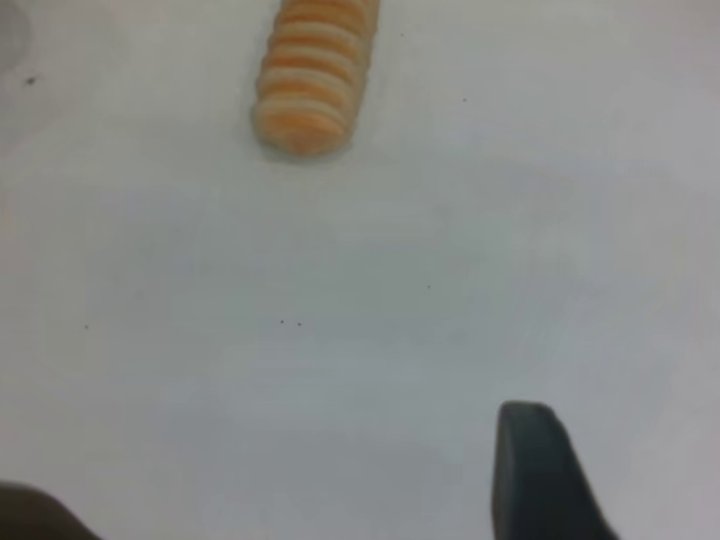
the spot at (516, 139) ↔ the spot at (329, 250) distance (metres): 0.15
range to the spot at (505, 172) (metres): 0.50
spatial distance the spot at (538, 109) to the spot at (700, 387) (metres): 0.20
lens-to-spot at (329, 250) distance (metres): 0.47
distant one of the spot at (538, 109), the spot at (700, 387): spot at (538, 109)
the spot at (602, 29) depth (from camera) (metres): 0.56
